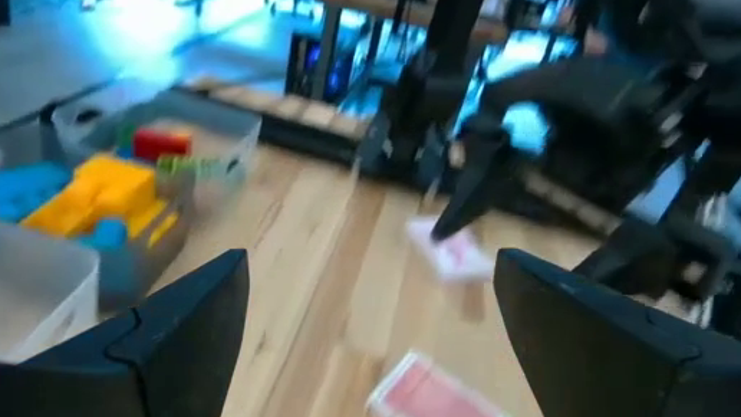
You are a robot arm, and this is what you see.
For the fingertips to be even with the red-patterned card at (431,409), the arm must advance nineteen centimetres.
In this camera frame, the fingers aim at the red-patterned card at (431,409) once they move down.
The left-right offset of the red-patterned card at (431,409) with respect to the end effector is six centimetres right.
